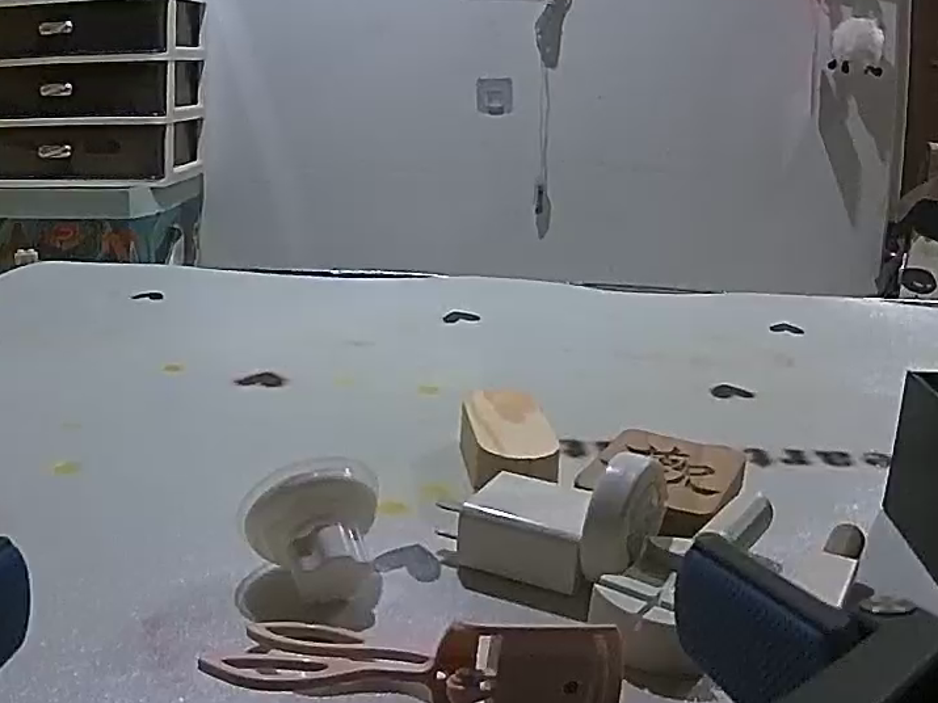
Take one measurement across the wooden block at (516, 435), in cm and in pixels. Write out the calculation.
Physical size ≈ 4.3 cm
Opposite edges: (459, 441), (553, 432)
Size in the image = √((553 - 459)² + (441 - 432)²) = 94 px
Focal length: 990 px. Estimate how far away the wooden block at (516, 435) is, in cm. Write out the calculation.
Distance from the camera = focal length × physical size / size in the image = 990 × 4.3 / 94 = 45.3 cm
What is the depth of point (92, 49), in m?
1.312
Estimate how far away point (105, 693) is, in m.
0.289
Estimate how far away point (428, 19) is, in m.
1.438
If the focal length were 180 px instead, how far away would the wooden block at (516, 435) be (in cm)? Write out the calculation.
Distance from the camera = focal length × physical size / size in the image = 180 × 4.3 / 94 = 8.2 cm
